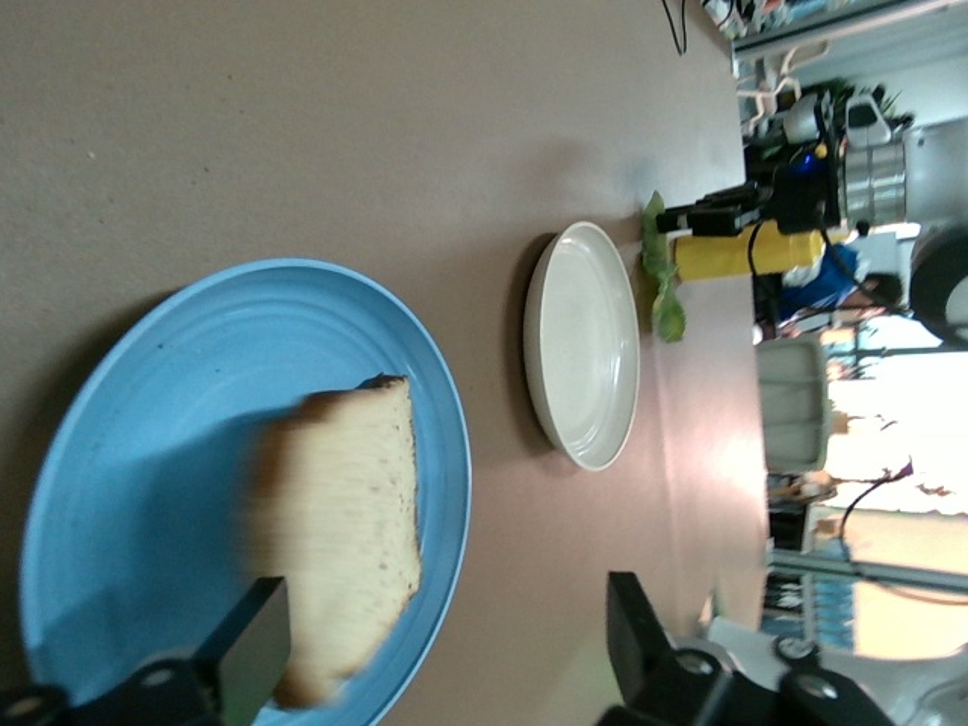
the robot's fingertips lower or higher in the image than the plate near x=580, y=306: Lower.
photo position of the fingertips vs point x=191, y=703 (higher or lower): Higher.
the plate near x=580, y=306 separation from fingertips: 38 cm.
